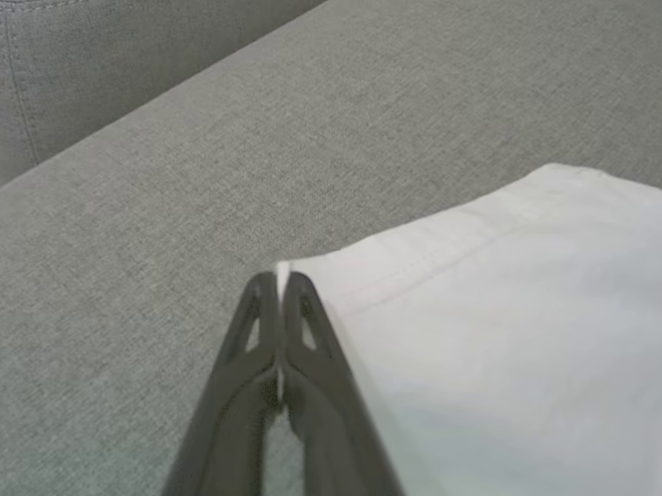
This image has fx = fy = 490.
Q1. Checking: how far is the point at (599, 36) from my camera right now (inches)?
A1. Approx. 9.9 in

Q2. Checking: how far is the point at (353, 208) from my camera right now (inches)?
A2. Approx. 7.0 in

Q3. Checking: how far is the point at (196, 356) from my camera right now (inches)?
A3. Approx. 5.7 in

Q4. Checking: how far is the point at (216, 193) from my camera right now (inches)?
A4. Approx. 6.9 in

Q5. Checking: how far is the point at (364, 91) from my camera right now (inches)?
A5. Approx. 8.4 in

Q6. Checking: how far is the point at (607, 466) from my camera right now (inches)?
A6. Approx. 5.5 in

